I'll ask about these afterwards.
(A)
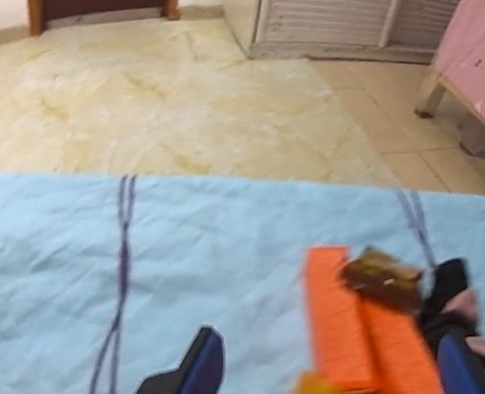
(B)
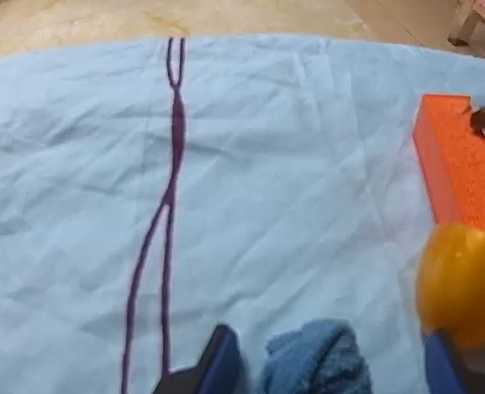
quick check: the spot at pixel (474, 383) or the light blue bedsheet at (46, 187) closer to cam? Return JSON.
{"value": "spot at pixel (474, 383)"}
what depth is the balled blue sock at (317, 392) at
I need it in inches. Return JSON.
{"value_in": 3.7}
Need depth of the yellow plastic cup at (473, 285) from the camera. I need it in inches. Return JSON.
{"value_in": 4.1}
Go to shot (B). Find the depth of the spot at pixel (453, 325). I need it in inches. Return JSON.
{"value_in": 4.2}
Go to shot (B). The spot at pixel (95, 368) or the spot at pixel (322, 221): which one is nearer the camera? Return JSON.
{"value": "spot at pixel (95, 368)"}
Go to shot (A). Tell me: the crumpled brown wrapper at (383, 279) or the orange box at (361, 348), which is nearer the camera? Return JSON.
{"value": "orange box"}
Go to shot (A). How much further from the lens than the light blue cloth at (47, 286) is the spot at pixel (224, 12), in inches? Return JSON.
{"value_in": 86.3}
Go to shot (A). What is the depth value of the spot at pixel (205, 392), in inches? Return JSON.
{"value_in": 3.8}
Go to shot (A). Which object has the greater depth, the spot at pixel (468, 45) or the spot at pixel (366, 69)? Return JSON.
{"value": "spot at pixel (366, 69)"}
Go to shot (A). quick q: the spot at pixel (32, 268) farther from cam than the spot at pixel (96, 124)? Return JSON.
{"value": false}
